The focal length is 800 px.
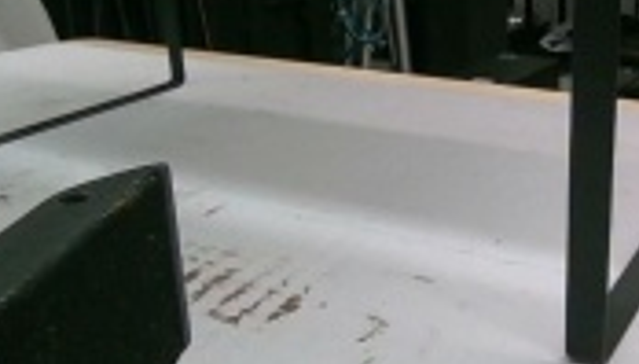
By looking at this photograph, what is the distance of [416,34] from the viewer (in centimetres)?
266.3

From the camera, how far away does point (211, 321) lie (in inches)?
10.72

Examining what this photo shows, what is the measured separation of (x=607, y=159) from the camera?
0.640ft

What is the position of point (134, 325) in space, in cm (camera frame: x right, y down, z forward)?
(-1.8, 1.4, 8.7)

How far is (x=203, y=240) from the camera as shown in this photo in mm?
331

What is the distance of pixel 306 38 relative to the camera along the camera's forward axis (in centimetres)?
226.9

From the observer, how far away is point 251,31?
2.113m

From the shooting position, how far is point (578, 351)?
0.221 m

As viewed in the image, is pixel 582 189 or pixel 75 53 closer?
pixel 582 189

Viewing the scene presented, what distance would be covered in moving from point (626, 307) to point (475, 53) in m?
2.445

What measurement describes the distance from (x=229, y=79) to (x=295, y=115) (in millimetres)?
112

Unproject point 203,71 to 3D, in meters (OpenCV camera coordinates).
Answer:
(-0.081, -0.081, 0.611)

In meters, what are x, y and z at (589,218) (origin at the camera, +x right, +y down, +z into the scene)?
(0.071, 0.010, 0.202)

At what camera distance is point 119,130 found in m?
0.486

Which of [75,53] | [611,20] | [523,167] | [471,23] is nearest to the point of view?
[611,20]

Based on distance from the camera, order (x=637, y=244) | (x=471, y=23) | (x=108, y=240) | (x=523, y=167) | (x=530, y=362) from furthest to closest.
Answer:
(x=471, y=23)
(x=523, y=167)
(x=637, y=244)
(x=530, y=362)
(x=108, y=240)

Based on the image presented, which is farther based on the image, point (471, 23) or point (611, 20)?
point (471, 23)

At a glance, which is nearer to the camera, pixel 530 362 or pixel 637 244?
pixel 530 362

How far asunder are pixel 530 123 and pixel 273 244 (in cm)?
18.4

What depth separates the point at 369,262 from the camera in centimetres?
29.8

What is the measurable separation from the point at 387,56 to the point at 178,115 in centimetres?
216.5

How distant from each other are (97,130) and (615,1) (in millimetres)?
363
